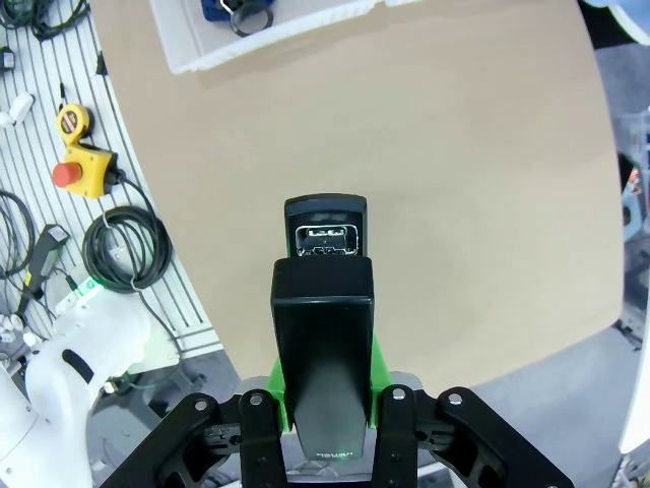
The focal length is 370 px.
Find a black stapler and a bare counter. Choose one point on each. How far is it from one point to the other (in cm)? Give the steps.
Black stapler: at (326, 336), depth ~ 9.6 cm
Bare counter: at (458, 203), depth ~ 40.7 cm
Difference across the image ~ 17.2 cm
Depth difference = 40.7 - 9.6 = 31.1 cm
Distance = sqrt(difference across the image**2 + depth difference**2) = sqrt(17.2**2 + 31.1**2) = 35.5 cm
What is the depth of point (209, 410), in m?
0.097
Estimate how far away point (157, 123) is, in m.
0.385
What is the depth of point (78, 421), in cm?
36.9
